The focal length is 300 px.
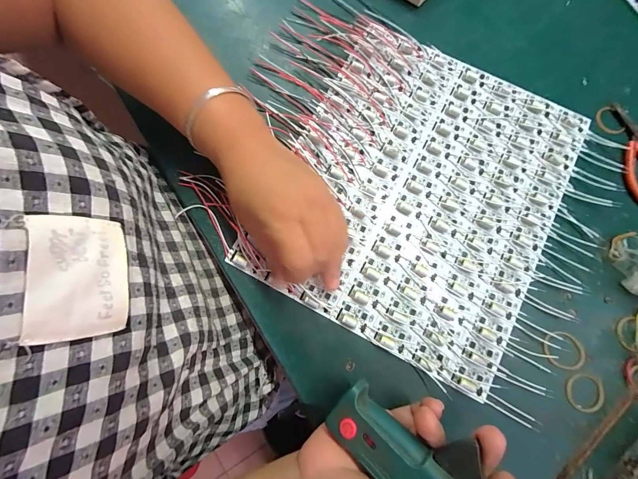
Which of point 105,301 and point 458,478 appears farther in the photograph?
point 458,478

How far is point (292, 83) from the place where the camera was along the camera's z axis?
0.991 ft

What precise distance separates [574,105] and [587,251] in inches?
5.79

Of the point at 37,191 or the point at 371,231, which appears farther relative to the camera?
the point at 371,231

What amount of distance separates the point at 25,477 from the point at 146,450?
0.191 feet

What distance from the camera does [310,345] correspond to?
9.99 inches

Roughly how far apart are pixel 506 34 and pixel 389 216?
242 mm

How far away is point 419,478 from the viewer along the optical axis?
0.179 metres

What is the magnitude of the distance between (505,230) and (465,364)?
0.403 feet

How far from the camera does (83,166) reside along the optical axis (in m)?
0.158

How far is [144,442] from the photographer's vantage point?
165 millimetres

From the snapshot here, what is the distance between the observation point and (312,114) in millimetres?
295

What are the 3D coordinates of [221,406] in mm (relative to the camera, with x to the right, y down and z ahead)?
(-76, 130, 236)

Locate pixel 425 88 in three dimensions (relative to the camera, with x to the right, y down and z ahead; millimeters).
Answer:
(105, -148, 299)

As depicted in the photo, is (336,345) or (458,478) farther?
(336,345)

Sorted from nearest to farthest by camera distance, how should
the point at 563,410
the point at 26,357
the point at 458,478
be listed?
1. the point at 26,357
2. the point at 458,478
3. the point at 563,410

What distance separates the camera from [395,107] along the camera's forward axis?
298 millimetres

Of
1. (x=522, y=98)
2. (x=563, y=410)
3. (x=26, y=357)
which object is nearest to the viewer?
(x=26, y=357)

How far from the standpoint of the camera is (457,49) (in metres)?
0.309

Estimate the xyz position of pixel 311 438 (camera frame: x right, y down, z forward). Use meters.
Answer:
(-0.005, 0.146, 0.223)

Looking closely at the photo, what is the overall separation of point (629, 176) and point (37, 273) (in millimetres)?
440

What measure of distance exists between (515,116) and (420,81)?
0.322 ft

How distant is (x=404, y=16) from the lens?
12.53 inches
